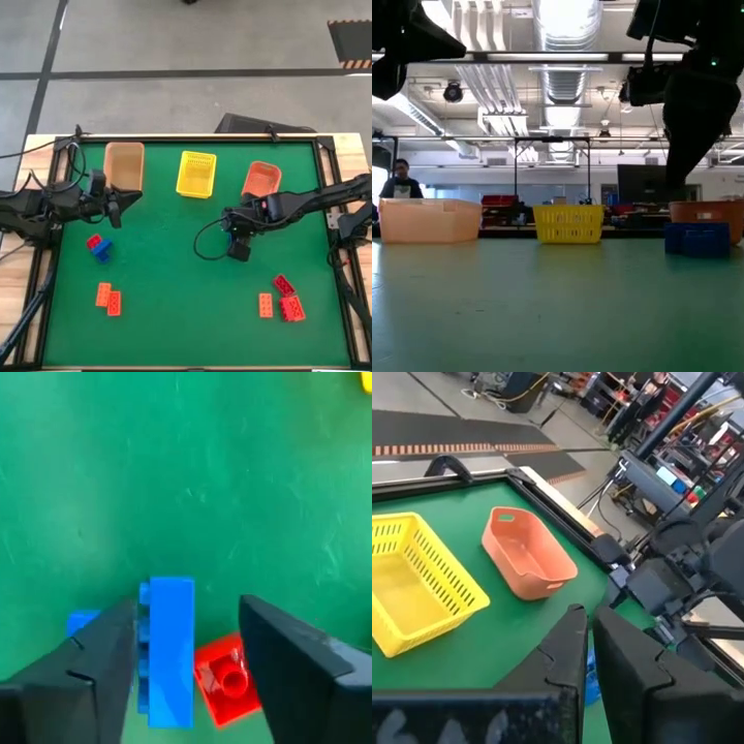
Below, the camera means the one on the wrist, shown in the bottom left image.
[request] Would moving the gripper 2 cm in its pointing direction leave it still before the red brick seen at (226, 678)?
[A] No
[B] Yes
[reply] B
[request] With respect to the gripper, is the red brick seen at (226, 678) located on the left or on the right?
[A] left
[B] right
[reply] B
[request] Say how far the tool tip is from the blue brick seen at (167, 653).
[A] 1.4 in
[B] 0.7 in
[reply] B
